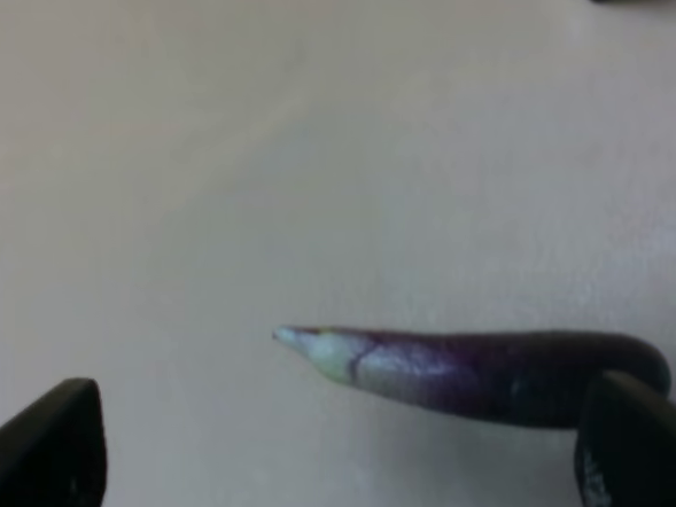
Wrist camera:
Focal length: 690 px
I need the distance between the fingertips and the eggplant at (469, 372).
Answer: 162 millimeters
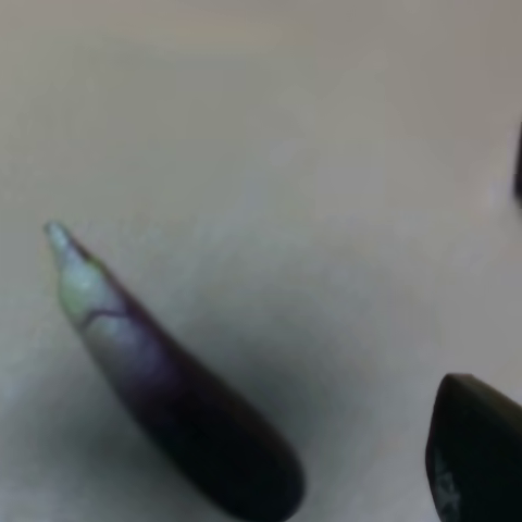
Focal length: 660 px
I need the distance between the fingertips and the eggplant at (166, 393).
Answer: 128 millimeters
